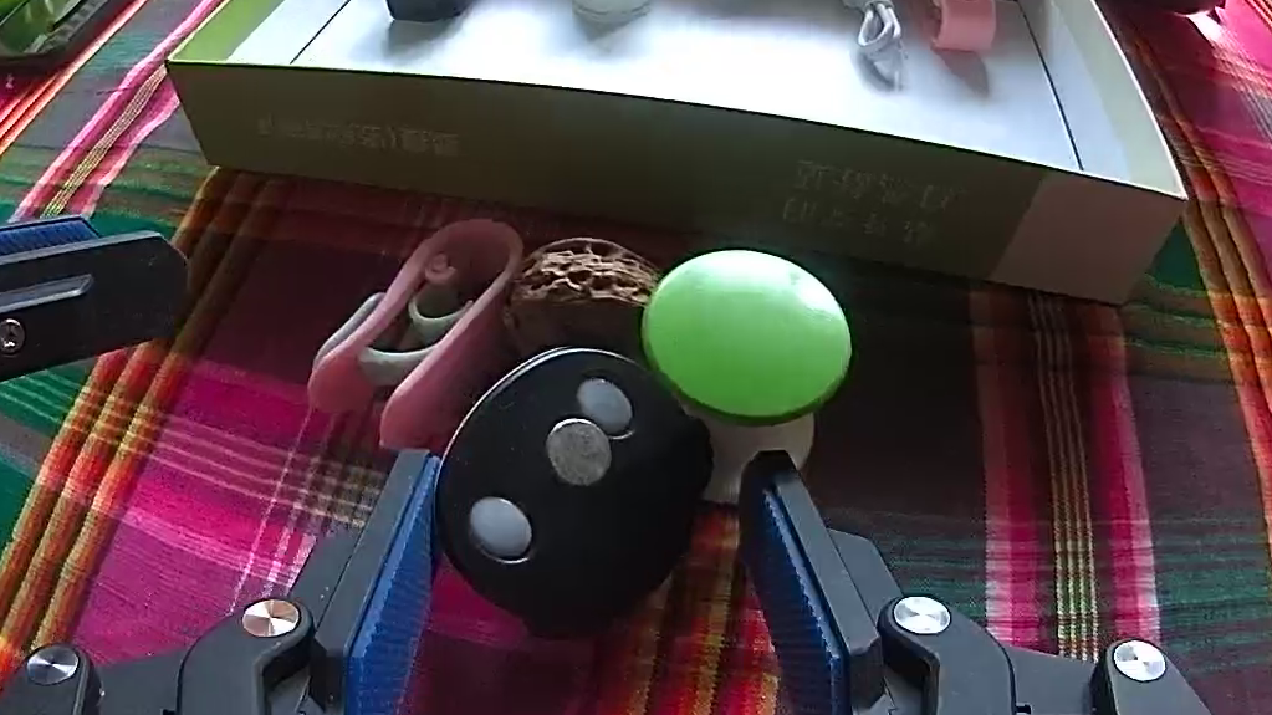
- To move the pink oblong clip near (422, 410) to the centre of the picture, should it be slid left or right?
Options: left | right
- right
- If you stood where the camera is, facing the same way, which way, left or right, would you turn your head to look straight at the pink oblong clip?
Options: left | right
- left
